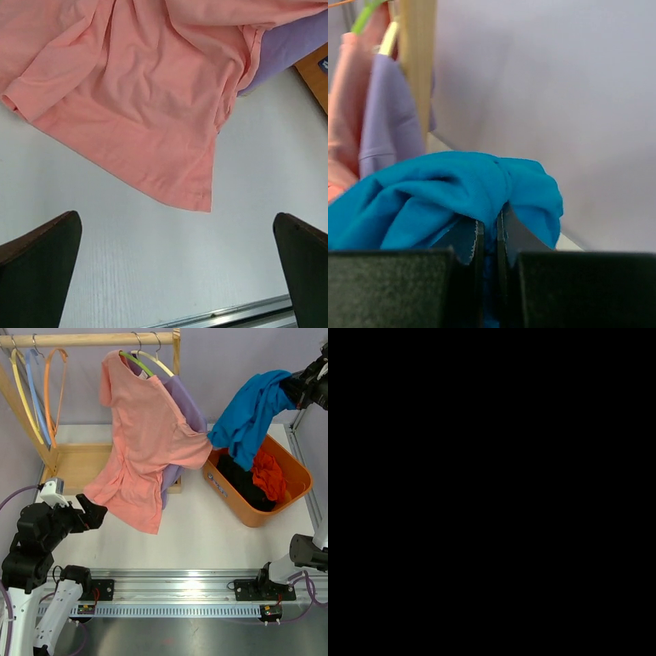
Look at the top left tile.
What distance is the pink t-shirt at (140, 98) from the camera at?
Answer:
40.5 centimeters
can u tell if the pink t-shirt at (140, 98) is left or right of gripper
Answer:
left
